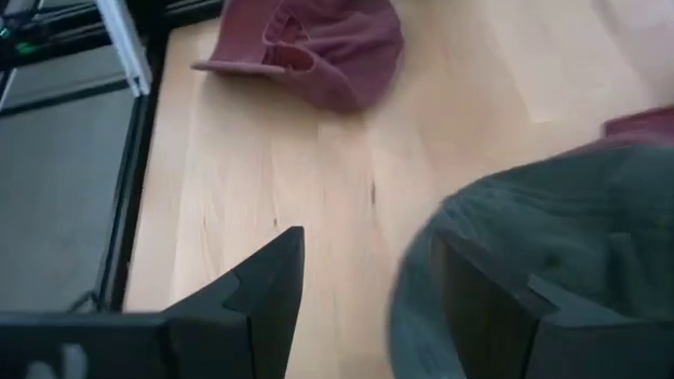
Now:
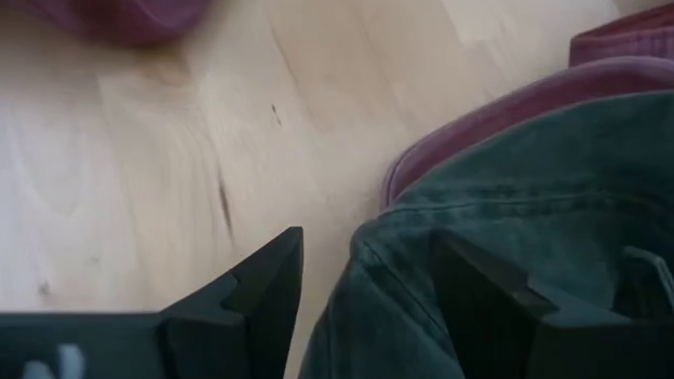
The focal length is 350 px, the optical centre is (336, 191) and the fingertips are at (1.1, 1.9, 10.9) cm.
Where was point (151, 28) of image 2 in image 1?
[355, 104]
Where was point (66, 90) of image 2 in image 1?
[302, 132]
